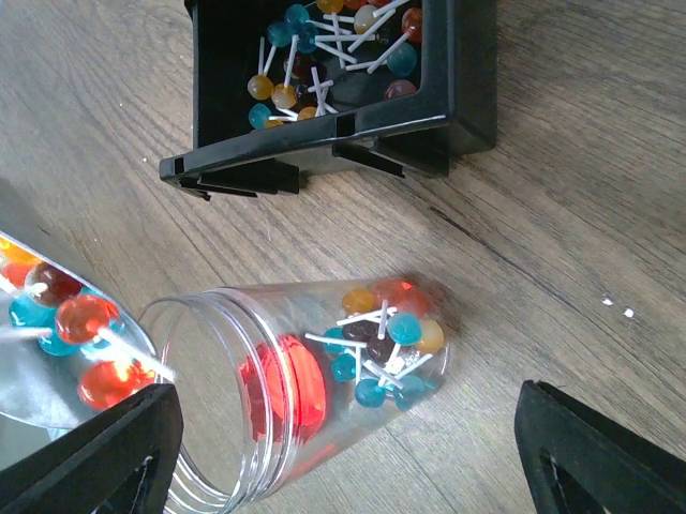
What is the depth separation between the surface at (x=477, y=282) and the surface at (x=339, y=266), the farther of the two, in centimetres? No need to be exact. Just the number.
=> 4
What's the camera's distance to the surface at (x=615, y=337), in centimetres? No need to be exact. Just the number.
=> 15
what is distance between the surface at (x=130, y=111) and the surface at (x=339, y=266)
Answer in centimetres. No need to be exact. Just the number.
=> 26
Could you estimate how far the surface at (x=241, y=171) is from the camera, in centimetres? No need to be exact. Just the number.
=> 20
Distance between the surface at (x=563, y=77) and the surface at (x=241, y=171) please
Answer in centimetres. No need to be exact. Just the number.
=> 14
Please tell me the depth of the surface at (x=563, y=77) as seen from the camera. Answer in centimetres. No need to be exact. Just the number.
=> 17
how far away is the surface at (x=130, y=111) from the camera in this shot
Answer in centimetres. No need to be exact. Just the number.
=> 36
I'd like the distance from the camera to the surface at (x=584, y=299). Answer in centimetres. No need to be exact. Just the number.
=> 16
